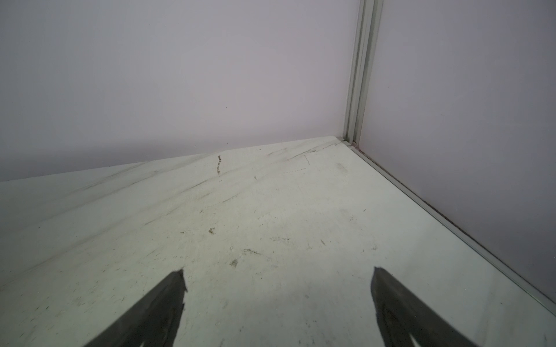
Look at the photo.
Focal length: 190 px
Prompt: Which is nearest the camera out of the spot at pixel x=66, y=69 and the spot at pixel x=366, y=307?
Response: The spot at pixel x=366, y=307.

Prompt: Need to know the nearer one: the spot at pixel x=252, y=195 or the spot at pixel x=400, y=135.
Response: The spot at pixel x=252, y=195.

Prompt: What's the distance from my viewpoint to the spot at pixel x=200, y=121? (in centimeters)
Response: About 42.4 centimetres.

Prompt: Could you work out the distance between the spot at pixel x=256, y=212 and the spot at pixel x=334, y=308? (in centimeters)
Response: About 13.9 centimetres.

Prompt: I'd like to know the distance between the spot at pixel x=66, y=69 and the spot at pixel x=366, y=307. (in centimeters)
Response: About 54.4 centimetres.

